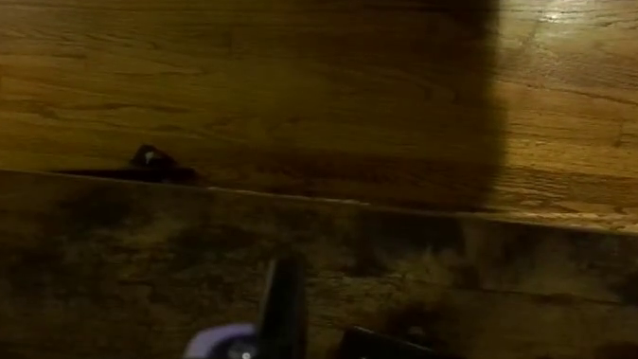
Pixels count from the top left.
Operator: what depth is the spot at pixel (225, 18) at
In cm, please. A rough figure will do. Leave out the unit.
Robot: 128
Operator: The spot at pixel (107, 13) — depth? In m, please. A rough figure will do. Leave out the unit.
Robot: 1.30
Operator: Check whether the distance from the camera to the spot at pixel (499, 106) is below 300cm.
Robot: yes
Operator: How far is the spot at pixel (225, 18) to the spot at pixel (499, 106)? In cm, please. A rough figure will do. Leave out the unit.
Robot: 51
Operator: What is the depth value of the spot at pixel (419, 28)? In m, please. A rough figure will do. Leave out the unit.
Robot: 1.24
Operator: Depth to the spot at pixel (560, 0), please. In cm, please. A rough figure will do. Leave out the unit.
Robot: 121
